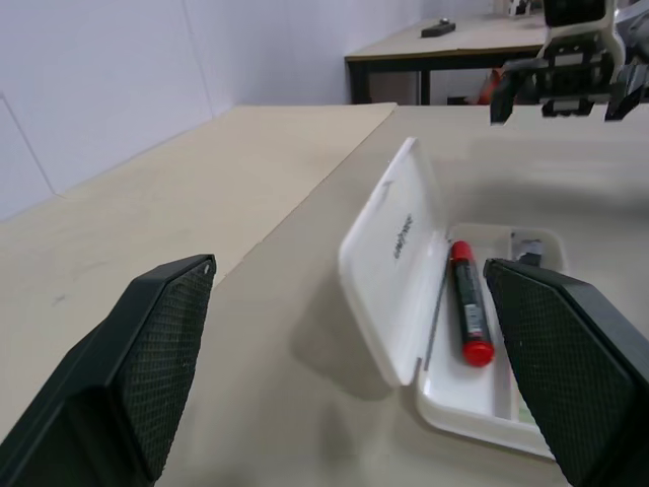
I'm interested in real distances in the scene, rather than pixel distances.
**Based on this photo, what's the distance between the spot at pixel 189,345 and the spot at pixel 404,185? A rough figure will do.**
About 219 millimetres, straight-line.

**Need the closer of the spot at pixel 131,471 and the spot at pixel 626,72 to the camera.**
The nearer one is the spot at pixel 131,471.

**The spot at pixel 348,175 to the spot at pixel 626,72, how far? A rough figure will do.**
I get 287 millimetres.

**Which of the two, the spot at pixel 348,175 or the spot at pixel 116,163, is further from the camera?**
The spot at pixel 116,163 is deeper.

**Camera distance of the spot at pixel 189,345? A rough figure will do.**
Maybe 83 millimetres.

